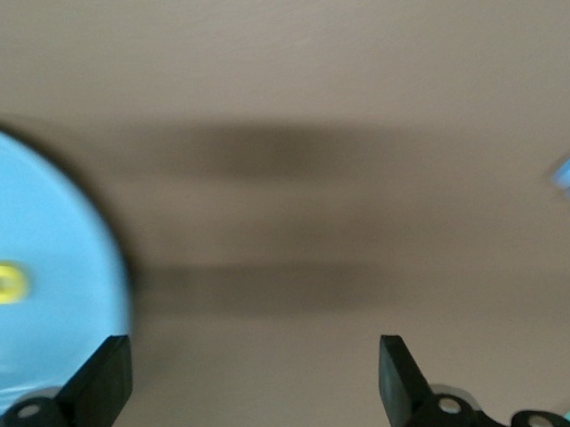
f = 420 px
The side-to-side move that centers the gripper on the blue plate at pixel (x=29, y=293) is 13.3 centimeters left.
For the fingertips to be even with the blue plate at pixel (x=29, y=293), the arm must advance 7.1 centimeters.
